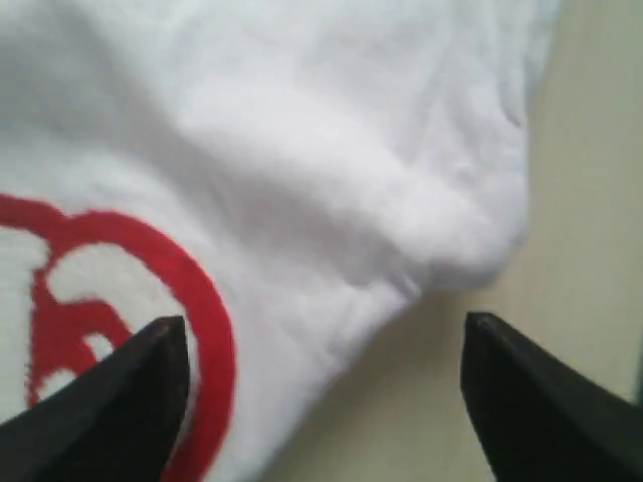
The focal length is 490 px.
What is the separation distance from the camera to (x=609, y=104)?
167 millimetres

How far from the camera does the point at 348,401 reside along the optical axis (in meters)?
0.187

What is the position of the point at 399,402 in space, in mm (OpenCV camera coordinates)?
(30, 69, 186)

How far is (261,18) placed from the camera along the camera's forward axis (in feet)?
0.468

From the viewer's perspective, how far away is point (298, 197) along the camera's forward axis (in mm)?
128

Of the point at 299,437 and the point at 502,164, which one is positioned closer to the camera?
the point at 502,164

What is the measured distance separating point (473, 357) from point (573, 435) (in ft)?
0.127

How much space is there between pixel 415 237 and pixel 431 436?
0.102 meters

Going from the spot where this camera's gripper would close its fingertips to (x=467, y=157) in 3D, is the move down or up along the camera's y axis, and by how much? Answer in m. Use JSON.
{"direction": "up", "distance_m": 0.049}

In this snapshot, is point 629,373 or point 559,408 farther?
point 629,373

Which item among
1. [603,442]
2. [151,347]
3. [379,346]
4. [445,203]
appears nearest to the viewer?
[603,442]

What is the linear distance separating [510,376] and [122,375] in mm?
71

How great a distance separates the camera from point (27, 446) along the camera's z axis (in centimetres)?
6.7

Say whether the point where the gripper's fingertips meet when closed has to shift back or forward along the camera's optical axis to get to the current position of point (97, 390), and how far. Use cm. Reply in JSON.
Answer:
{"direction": "back", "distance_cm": 3.7}

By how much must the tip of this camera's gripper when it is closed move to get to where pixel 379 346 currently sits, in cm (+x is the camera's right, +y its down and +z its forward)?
(2.0, 1.6, 6.3)

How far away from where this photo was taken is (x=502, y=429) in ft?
0.321

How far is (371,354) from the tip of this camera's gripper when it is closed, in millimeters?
69

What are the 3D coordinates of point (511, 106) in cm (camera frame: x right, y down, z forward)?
(5.7, -3.3, 14.9)

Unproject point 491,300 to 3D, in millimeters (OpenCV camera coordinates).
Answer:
(63, 30, 181)

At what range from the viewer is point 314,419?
188 mm

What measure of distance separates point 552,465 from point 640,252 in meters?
0.128

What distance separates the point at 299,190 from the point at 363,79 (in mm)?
42

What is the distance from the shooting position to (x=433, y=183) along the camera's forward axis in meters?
0.135

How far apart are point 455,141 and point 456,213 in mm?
24

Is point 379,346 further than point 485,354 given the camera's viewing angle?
Yes

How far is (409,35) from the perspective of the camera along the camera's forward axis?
0.489ft

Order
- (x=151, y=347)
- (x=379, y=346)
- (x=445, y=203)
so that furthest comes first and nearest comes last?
(x=379, y=346), (x=445, y=203), (x=151, y=347)
